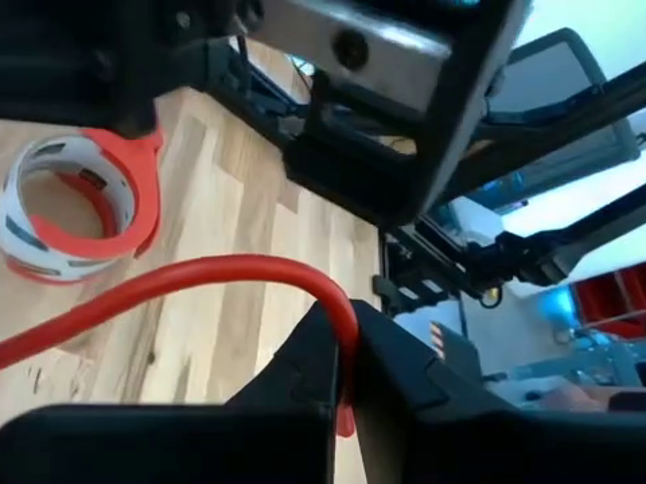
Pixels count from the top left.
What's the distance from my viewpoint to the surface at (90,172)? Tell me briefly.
Looking through the camera, the surface at (90,172) is about 295 mm away.
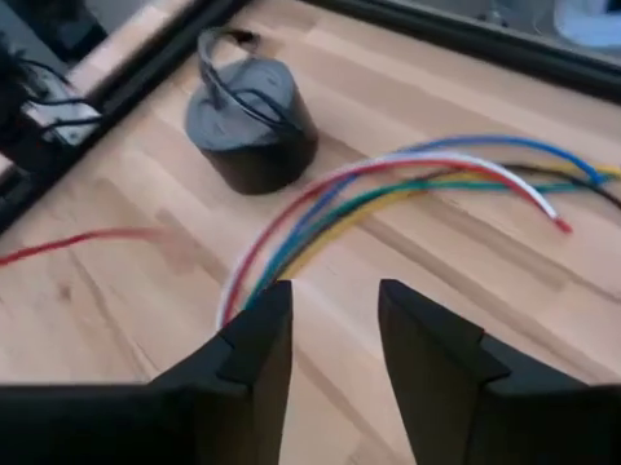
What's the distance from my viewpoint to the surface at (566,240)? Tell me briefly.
Looking through the camera, the surface at (566,240) is about 299 mm away.
